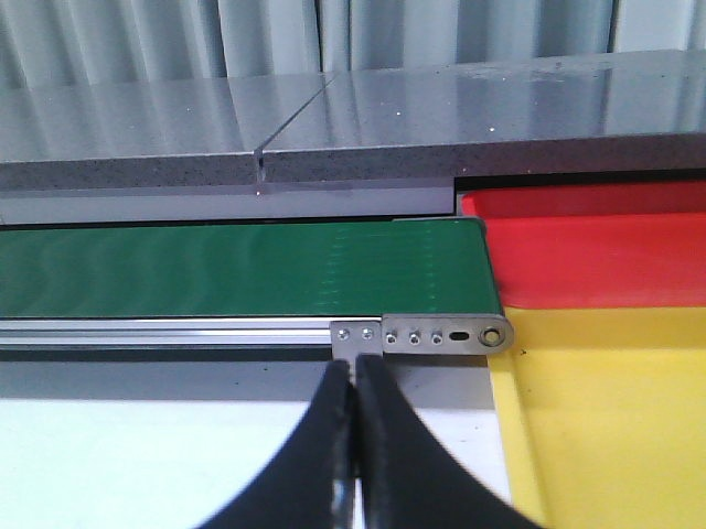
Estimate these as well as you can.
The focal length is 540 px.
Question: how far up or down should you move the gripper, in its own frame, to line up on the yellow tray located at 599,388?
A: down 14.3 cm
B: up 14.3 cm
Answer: A

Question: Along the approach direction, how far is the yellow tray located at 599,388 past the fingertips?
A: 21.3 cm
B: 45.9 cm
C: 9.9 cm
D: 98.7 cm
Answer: A

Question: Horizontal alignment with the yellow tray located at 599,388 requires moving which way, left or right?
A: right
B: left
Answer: A

